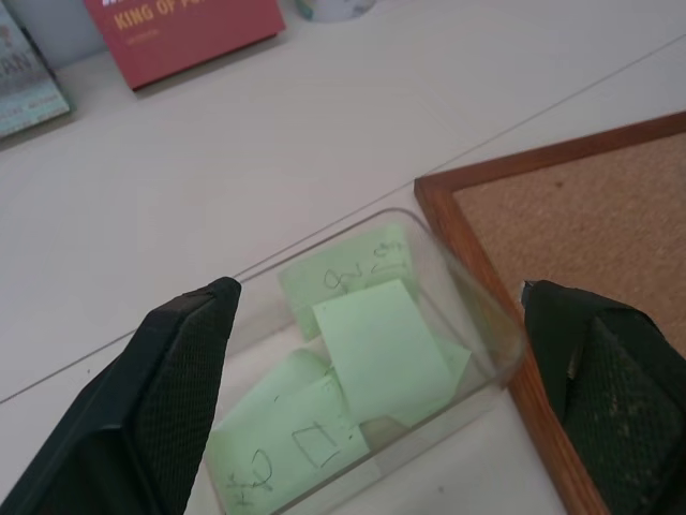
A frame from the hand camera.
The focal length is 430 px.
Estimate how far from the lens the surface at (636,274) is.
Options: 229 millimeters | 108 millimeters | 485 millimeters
229 millimeters

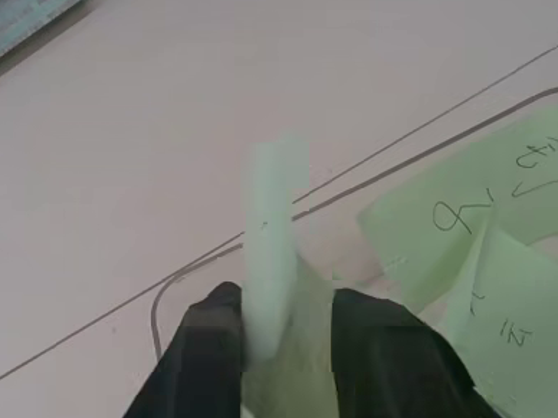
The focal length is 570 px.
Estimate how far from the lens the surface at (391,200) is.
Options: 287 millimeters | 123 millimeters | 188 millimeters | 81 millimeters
188 millimeters

